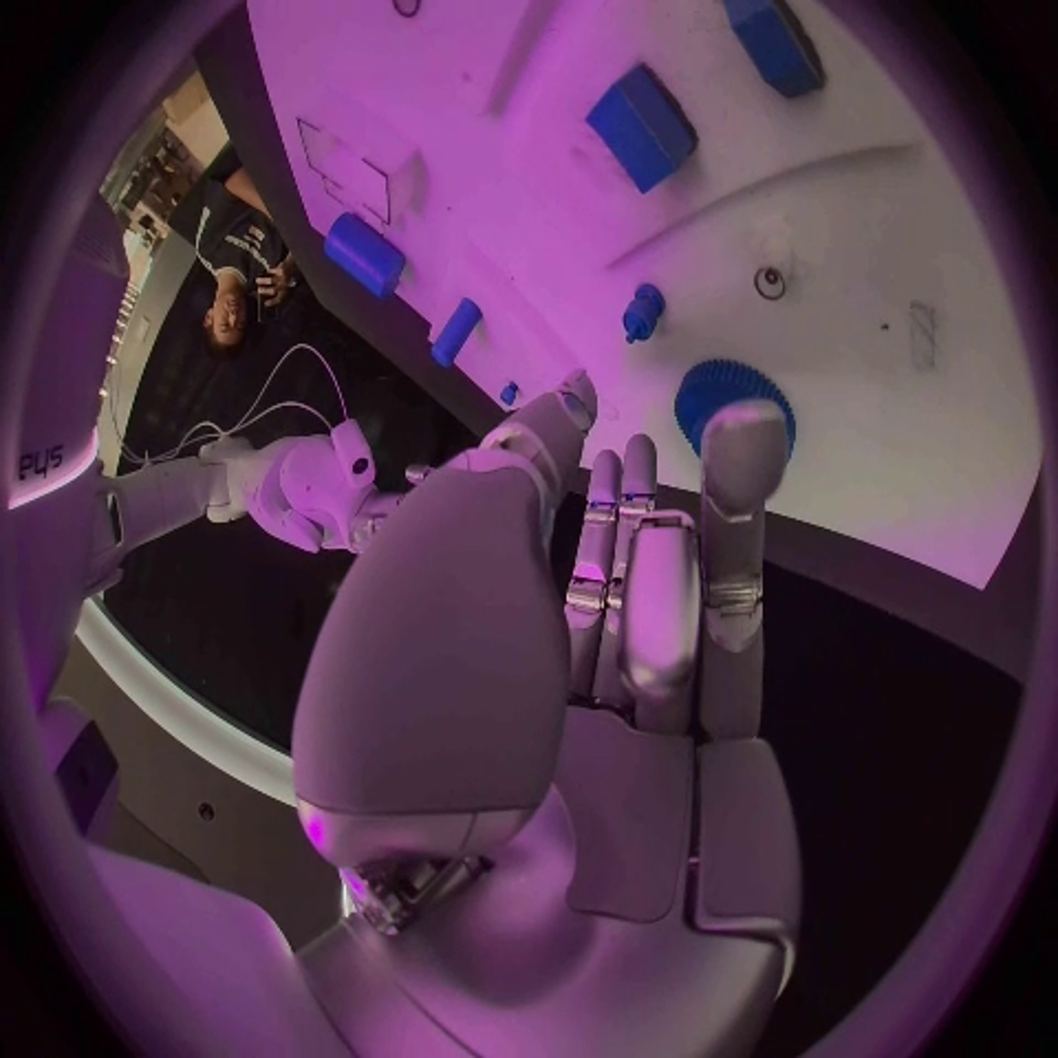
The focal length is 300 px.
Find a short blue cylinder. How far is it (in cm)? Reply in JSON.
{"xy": [452, 336], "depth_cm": 17.0}
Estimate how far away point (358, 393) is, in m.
0.973
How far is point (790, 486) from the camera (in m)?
0.136
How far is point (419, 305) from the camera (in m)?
0.241
